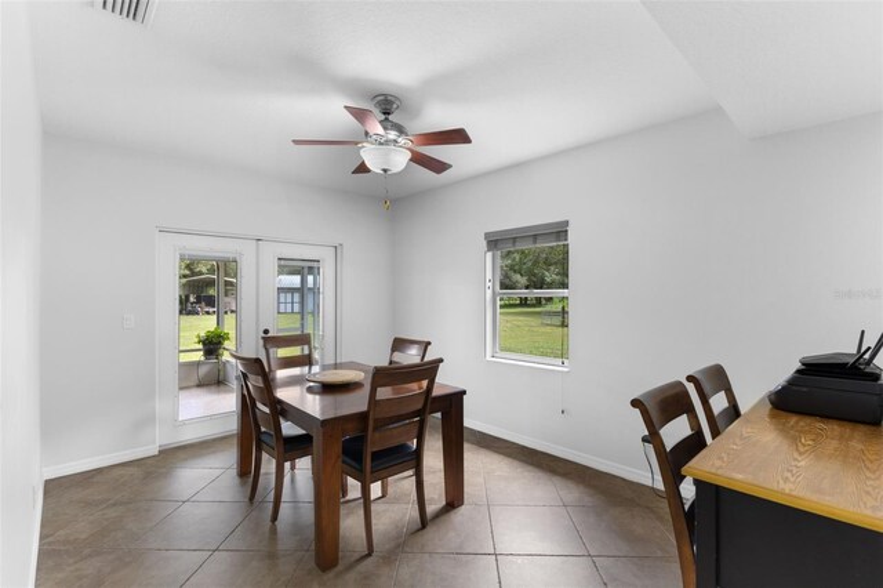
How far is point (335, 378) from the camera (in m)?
2.746
